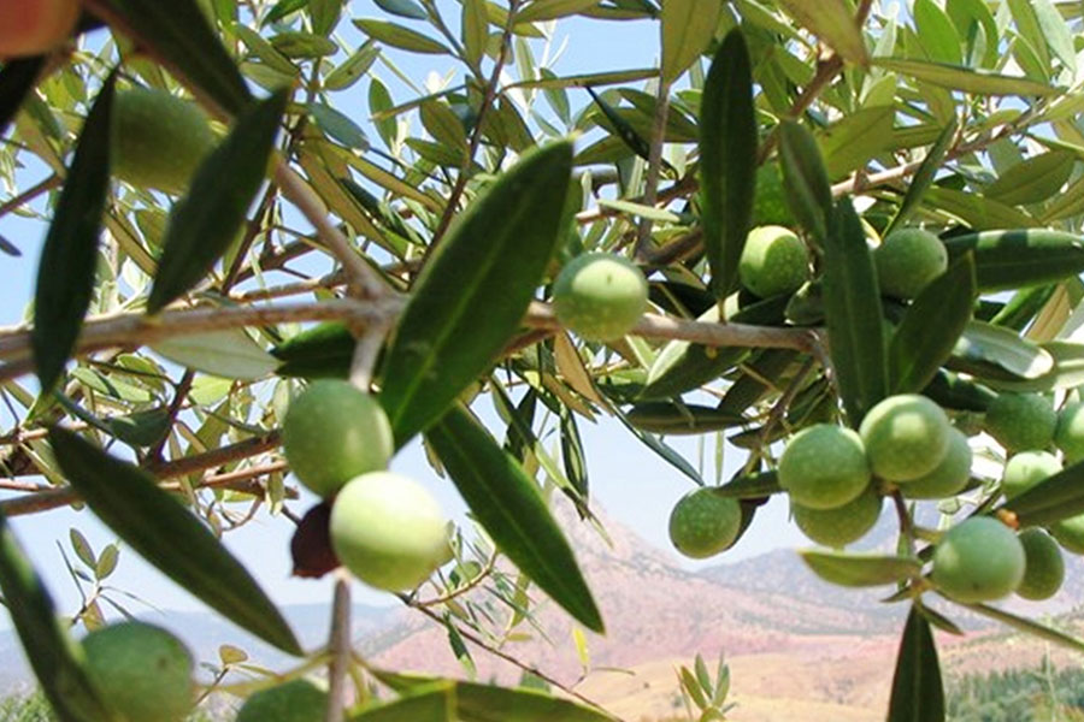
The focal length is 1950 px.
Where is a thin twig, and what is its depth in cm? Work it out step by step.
Pixel: (695, 330)
Endpoints: (526, 318), (816, 342)
Span in the image = sqrt((816 - 526)^2 + (342 - 318)^2) = 291 px
Real span ≈ 5.8 cm
Distance from the camera = focal length * real span / span in the image = 1950 * 5.8 / 291 = 38.9 cm
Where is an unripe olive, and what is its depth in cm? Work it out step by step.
Pixel: (388, 531)
Endpoints: (346, 485), (429, 574)
Span in the image = sqrt((429 - 346)^2 + (574 - 485)^2) = 122 px
Real span ≈ 1.8 cm
Distance from the camera = focal length * real span / span in the image = 1950 * 1.8 / 122 = 28.8 cm
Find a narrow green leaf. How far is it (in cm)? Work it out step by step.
Pixel: (72, 246)
Endpoints: (43, 388), (111, 75)
Span in the image = sqrt((111 - 43)^2 + (388 - 75)^2) = 320 px
Real span ≈ 5.0 cm
Distance from the camera = focal length * real span / span in the image = 1950 * 5.0 / 320 = 30.5 cm
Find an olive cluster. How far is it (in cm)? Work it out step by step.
Pixel: (364, 487)
Endpoints: (308, 386), (417, 584)
Span in the image = sqrt((417 - 308)^2 + (584 - 386)^2) = 226 px
Real span ≈ 3.3 cm
Distance from the camera = focal length * real span / span in the image = 1950 * 3.3 / 226 = 28.5 cm
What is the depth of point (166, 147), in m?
0.330
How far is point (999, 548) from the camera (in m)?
0.319
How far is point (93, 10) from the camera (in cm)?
28.2
